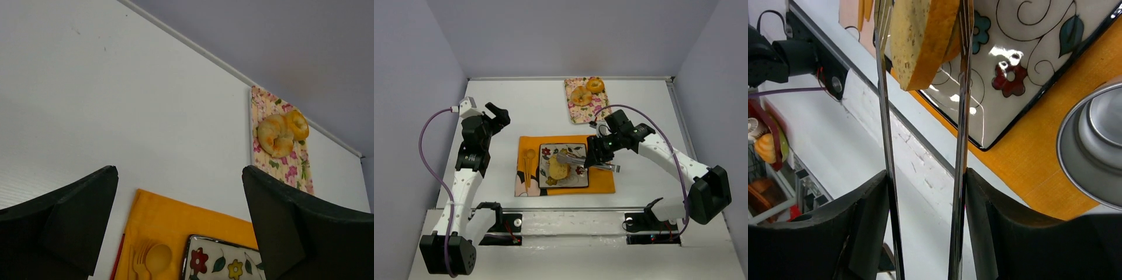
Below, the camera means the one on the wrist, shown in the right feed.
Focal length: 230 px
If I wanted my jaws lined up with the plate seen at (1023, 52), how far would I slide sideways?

0.08 m right

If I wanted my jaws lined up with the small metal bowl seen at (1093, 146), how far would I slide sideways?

0.13 m right

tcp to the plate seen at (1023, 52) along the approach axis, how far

0.11 m

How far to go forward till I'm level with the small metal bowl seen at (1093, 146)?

0.03 m

